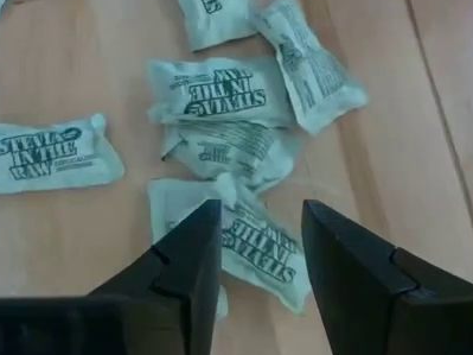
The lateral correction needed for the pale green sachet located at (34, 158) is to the left.
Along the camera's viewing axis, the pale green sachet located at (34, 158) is 14.8 centimeters out.
